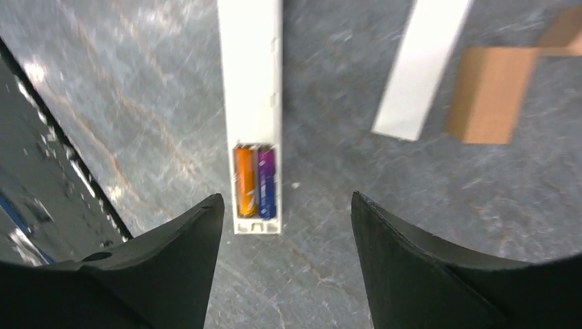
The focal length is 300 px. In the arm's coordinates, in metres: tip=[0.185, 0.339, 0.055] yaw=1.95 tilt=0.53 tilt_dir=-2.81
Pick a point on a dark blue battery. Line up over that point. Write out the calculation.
Dark blue battery: at (268, 200)
Spot straight below the gripper: (285, 166)
Offset right in the picture ≈ -0.011 m
Offset up in the picture ≈ -0.013 m
Picture right, in the arm's axes = (cos(yaw), sin(yaw)) = (cos(1.95), sin(1.95)) = (-0.370, 0.929)
Picture up, in the arm's axes = (-sin(yaw), cos(yaw)) = (-0.929, -0.370)
Move = offset right × picture right + offset up × picture up = -0.011 × (-0.370, 0.929) + (-0.013) × (-0.929, -0.370) = (0.016, -0.005) m
Target = tip + move = (0.185, 0.339) + (0.016, -0.005) = (0.201, 0.334) m
Length of the move = √(0.016² + (-0.005)²) = 0.017 m
Already lined up (within 0.02 m)? 0.017 < 0.02, so yes
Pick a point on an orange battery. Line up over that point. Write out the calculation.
Orange battery: at (243, 152)
Spot straight below the gripper: (285, 166)
Offset right in the picture ≈ -0.024 m
Offset up in the picture ≈ 0.017 m
Picture right, in the arm's axes = (cos(yaw), sin(yaw)) = (cos(1.95), sin(1.95)) = (-0.370, 0.929)
Picture up, in the arm's axes = (-sin(yaw), cos(yaw)) = (-0.929, -0.370)
Move = offset right × picture right + offset up × picture up = -0.024 × (-0.370, 0.929) + 0.017 × (-0.929, -0.370) = (-0.007, -0.029) m
Target = tip + move = (0.185, 0.339) + (-0.007, -0.029) = (0.178, 0.310) m
Length of the move = √((-0.007)² + (-0.029)²) = 0.030 m
Already lined up (within 0.02 m)? 0.030 ≥ 0.02, so no
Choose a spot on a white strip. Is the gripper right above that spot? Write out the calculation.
White strip: at (437, 16)
Spot straight below the gripper: (285, 166)
Offset right in the picture ≈ 0.083 m
Offset up in the picture ≈ 0.087 m
Picture right, in the arm's axes = (cos(yaw), sin(yaw)) = (cos(1.95), sin(1.95)) = (-0.370, 0.929)
Picture up, in the arm's axes = (-sin(yaw), cos(yaw)) = (-0.929, -0.370)
Move = offset right × picture right + offset up × picture up = 0.083 × (-0.370, 0.929) + 0.087 × (-0.929, -0.370) = (-0.112, 0.045) m
Target = tip + move = (0.185, 0.339) + (-0.112, 0.045) = (0.073, 0.384) m
Length of the move = √((-0.112)² + 0.045²) = 0.121 m
Lined up (within 0.02 m)? 0.121 ≥ 0.02, so no
